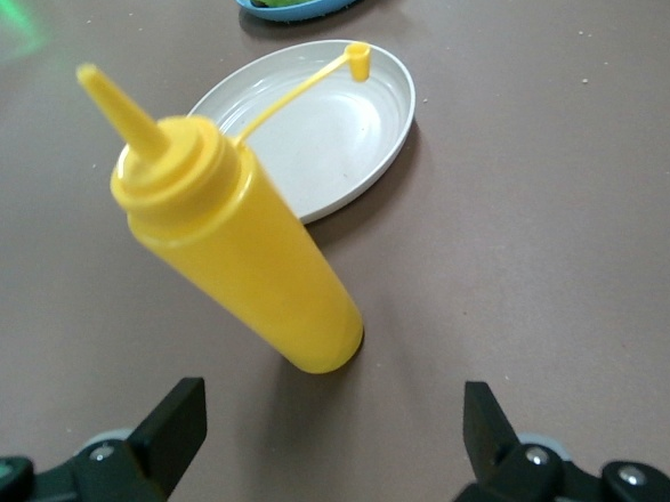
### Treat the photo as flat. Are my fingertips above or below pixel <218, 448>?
above

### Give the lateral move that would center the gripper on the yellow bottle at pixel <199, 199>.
3.8 centimetres left

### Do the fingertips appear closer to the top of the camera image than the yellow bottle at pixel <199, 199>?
no

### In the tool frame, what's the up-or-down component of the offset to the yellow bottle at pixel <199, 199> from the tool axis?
7.2 centimetres up

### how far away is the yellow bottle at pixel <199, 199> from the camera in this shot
12.8 centimetres

